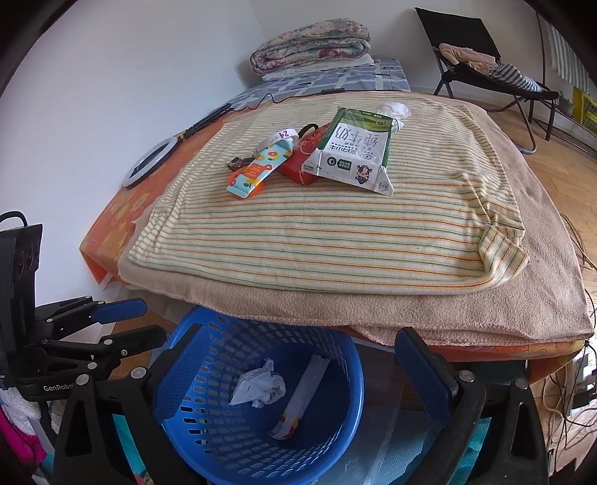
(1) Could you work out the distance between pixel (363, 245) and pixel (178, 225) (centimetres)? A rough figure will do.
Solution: Approximately 25 centimetres
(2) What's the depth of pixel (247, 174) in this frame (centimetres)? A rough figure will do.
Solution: Approximately 25 centimetres
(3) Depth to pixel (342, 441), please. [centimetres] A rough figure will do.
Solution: Approximately 15 centimetres
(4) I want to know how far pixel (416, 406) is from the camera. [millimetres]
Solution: Approximately 318 millimetres
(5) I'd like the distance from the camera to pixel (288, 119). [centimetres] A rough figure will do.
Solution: Approximately 40 centimetres
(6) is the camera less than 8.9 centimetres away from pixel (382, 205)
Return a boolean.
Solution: False
